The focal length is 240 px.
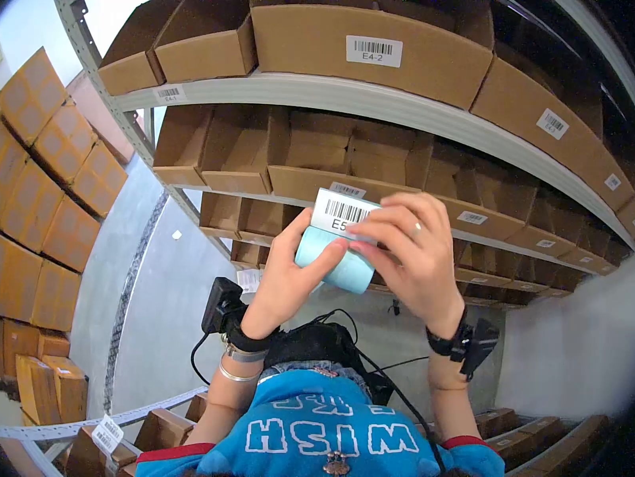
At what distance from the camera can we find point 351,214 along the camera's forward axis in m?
0.240

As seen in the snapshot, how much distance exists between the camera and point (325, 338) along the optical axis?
53.8 cm

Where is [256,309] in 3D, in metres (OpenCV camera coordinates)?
(-0.060, 0.070, 0.230)

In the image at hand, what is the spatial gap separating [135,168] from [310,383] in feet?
8.389

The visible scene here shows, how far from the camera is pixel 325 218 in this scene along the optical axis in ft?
0.785

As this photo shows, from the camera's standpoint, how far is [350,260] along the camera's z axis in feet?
0.741

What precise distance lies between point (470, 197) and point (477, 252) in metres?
0.470

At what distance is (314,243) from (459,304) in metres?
0.170

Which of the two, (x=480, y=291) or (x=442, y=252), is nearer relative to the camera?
(x=442, y=252)

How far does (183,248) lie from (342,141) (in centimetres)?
153.9

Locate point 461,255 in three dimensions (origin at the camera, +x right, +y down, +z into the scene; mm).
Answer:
(558, 69, 825)

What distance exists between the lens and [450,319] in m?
0.218

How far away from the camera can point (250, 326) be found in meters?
0.232

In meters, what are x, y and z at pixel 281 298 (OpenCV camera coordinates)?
(-0.033, 0.055, 0.219)

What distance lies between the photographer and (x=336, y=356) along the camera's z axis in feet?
1.745

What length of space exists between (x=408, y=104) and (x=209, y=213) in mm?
892

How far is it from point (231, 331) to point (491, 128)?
0.474 m

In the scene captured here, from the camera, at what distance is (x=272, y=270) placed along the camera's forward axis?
9.01 inches

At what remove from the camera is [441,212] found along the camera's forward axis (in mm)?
197
